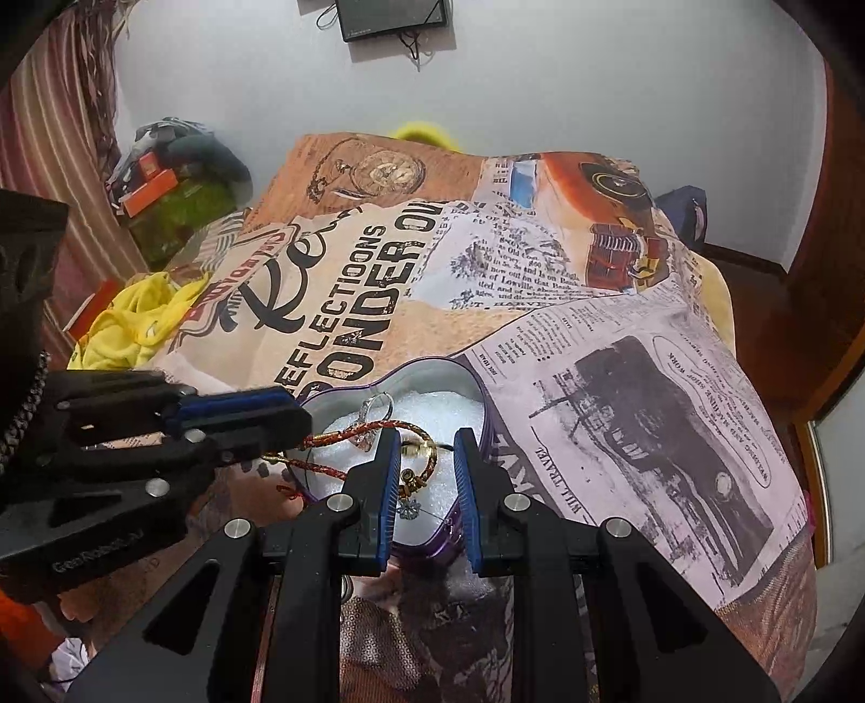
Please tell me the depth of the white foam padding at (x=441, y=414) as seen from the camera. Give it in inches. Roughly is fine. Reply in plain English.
Somewhere near 6 inches.
